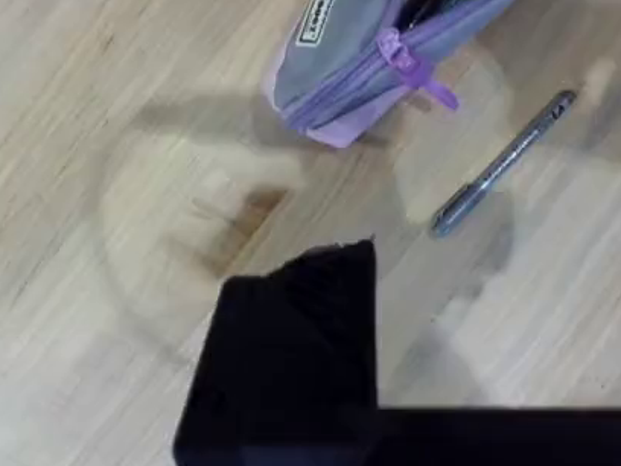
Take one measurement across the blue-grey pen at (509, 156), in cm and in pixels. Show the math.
Real span ≈ 14.4 cm
Edges: (432, 234), (573, 93)
Apparent span = √((573 − 432)² + (234 − 93)²) = 199 px
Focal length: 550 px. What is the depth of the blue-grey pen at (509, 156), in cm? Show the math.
Depth = focal length × real span ÷ apparent span = 550 × 14.4 ÷ 199 = 39.8 cm
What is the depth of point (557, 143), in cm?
41.0
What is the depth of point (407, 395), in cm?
40.4
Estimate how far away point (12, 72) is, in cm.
34.3
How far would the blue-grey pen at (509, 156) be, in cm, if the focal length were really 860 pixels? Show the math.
Depth = focal length × real span ÷ apparent span = 860 × 14.4 ÷ 199 = 62.2 cm
